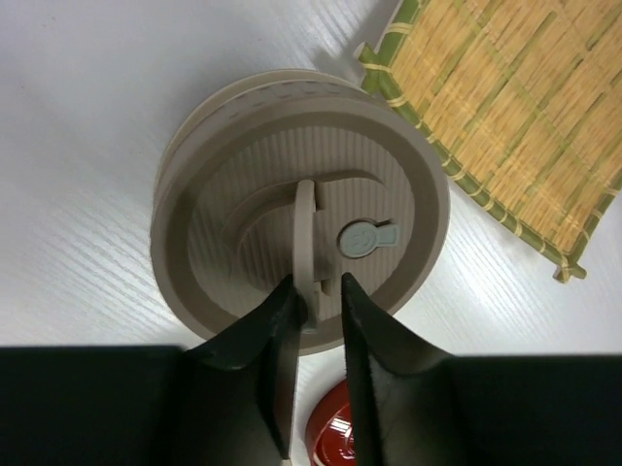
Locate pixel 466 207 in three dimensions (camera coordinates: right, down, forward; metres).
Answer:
(0.096, -0.017, 0.243)

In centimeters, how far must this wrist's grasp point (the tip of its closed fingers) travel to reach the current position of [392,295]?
3.0

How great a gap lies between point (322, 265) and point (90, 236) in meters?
0.122

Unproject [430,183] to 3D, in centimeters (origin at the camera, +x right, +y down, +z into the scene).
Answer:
(4.0, -1.8, 13.4)

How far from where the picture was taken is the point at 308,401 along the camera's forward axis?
0.271 metres

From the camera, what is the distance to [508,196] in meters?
0.239

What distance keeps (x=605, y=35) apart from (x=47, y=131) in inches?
11.79

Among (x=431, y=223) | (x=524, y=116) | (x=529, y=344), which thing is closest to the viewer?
(x=431, y=223)

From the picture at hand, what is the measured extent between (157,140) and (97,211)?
45mm

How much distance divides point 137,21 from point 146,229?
0.093 metres

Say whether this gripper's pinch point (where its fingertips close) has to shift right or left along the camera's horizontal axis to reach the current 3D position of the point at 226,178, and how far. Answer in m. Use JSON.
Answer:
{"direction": "left", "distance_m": 0.029}

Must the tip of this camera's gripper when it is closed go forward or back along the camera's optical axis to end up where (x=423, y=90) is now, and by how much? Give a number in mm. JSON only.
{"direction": "forward", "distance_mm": 43}

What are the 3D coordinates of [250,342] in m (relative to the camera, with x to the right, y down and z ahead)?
(-0.014, 0.023, 0.082)

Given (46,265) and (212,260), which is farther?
(46,265)

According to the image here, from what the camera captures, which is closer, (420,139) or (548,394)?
(548,394)

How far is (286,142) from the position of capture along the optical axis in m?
0.117

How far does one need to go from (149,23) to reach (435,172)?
0.433 feet

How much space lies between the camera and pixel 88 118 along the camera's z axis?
16.4 centimetres

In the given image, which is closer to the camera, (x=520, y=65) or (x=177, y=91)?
(x=177, y=91)

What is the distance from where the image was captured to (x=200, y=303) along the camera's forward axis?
13.4cm

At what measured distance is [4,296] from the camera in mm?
183

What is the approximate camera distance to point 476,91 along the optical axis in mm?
207

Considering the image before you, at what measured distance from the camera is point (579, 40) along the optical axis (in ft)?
0.708

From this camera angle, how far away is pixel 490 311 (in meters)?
0.290

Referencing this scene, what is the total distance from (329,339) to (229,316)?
41 millimetres

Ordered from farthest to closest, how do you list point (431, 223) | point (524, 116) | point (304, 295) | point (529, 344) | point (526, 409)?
point (529, 344), point (524, 116), point (431, 223), point (304, 295), point (526, 409)

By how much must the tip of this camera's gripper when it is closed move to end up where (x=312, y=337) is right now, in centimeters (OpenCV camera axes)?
(-0.2, 2.2, 0.3)
